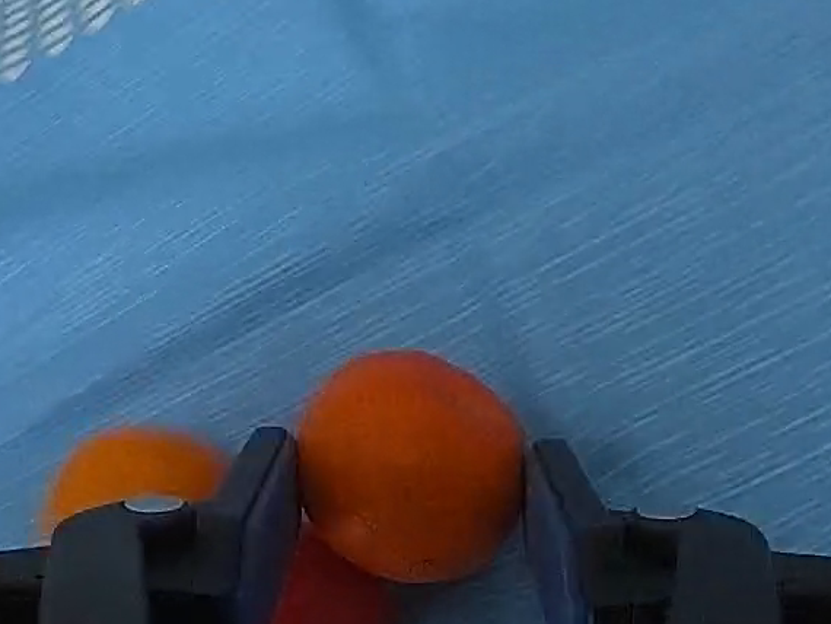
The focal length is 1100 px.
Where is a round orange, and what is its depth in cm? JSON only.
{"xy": [136, 461], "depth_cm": 15.6}
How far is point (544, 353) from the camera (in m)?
0.175
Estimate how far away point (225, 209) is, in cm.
21.7
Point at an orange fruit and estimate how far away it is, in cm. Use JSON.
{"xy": [404, 448], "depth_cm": 13.2}
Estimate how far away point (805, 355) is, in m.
0.156
